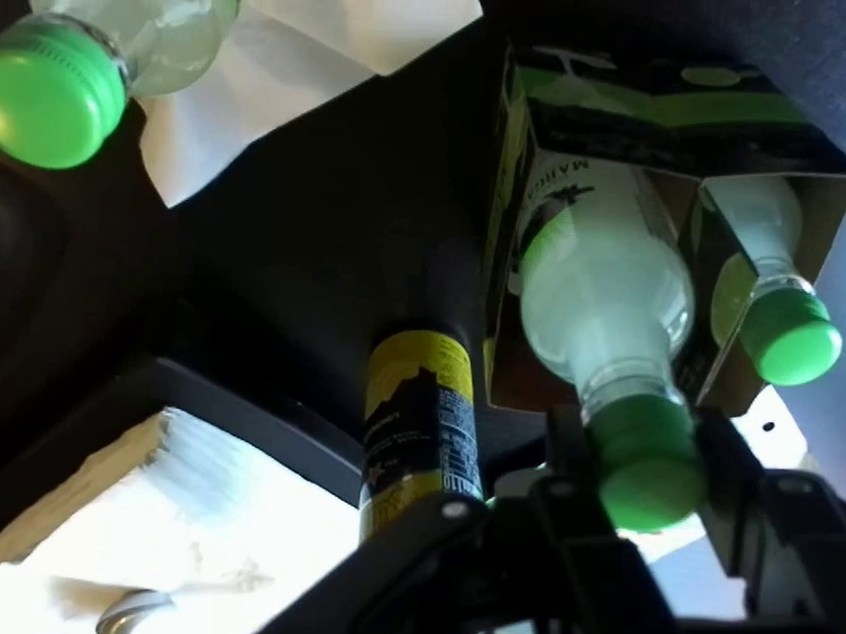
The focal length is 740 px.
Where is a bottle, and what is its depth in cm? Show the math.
Position in the image: (607, 294)
Opposite edges: (531, 347), (685, 338)
Size in the image = sqrt((685 - 531)^2 + (347 - 338)^2) = 154 px
Actual size: about 4.2 cm
Distance from the camera = focal length * actual size / size in the image = 740 * 4.2 / 154 = 20.2 cm
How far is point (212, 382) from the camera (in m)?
0.37
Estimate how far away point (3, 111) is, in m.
0.15
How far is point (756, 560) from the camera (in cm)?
12.5
